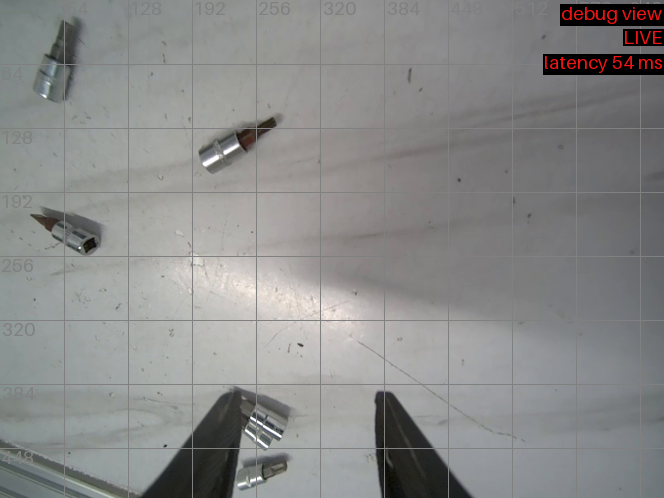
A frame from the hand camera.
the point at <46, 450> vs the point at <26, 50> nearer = The point at <26, 50>
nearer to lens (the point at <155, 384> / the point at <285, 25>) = The point at <285, 25>
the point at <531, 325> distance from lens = 14 centimetres
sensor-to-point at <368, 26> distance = 11 centimetres
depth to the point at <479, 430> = 15 centimetres
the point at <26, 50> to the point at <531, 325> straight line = 27 centimetres
